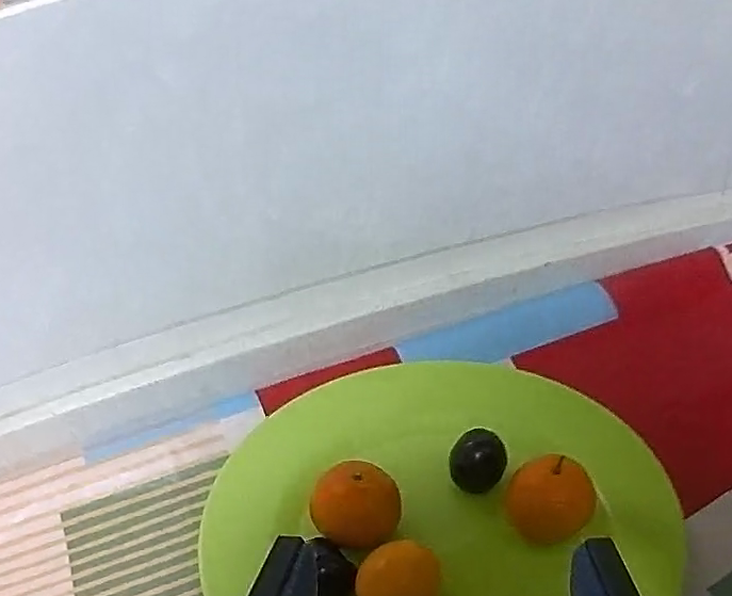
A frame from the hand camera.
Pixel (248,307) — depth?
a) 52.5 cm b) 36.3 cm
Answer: b
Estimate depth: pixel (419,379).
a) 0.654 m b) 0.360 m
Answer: b
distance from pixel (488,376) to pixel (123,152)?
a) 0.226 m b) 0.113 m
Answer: a
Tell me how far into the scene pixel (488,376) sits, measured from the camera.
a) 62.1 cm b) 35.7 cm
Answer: b
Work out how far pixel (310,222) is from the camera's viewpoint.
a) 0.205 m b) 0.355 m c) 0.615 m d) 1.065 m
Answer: b
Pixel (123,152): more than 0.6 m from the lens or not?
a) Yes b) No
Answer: b
